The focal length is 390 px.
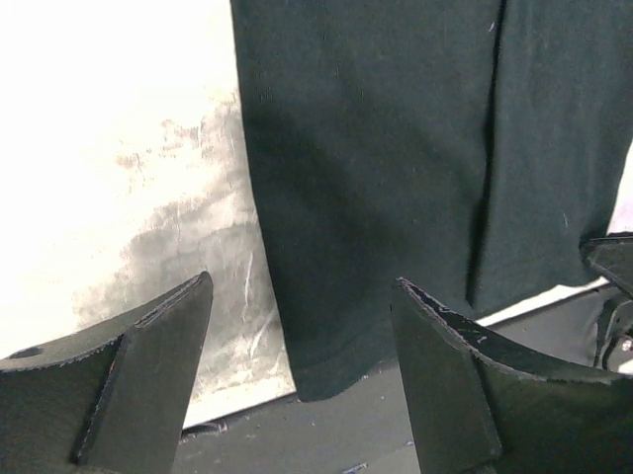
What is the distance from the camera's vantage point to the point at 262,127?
0.145 metres

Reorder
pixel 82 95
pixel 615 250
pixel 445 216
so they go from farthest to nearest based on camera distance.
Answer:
pixel 615 250
pixel 445 216
pixel 82 95

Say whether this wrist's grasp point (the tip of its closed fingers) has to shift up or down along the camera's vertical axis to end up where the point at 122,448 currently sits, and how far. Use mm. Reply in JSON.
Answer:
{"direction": "down", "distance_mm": 28}

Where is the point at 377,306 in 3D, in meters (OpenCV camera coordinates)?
(0.032, 0.035, 0.199)

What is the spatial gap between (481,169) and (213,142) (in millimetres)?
137

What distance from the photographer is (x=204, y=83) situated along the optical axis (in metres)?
0.133

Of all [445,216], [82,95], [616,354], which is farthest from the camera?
[616,354]

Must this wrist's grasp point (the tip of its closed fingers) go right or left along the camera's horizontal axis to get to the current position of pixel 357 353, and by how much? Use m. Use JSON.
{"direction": "right", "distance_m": 0.028}

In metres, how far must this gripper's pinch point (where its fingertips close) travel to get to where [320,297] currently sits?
0.035

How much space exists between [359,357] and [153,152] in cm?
14.2

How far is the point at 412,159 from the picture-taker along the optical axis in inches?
7.09

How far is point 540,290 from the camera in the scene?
10.14 inches

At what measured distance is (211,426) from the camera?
17.9 cm

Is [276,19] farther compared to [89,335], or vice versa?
[276,19]

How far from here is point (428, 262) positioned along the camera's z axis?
0.674 ft

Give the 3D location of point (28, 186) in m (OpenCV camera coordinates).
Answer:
(-0.090, -0.017, 0.120)

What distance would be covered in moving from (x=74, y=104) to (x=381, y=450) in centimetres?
23.9

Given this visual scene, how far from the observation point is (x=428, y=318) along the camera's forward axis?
10.1 centimetres

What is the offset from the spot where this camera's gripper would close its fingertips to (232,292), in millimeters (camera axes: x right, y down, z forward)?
(-29, 5, 13)

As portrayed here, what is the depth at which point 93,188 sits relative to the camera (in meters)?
0.128

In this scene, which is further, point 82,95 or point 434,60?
point 434,60

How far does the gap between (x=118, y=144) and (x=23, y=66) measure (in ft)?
0.103

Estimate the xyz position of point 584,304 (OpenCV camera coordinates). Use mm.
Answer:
(205, 50, 291)

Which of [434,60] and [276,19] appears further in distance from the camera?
[434,60]

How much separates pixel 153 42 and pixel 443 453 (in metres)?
0.143

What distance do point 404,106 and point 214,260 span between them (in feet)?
0.343

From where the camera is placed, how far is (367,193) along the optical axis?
0.574ft
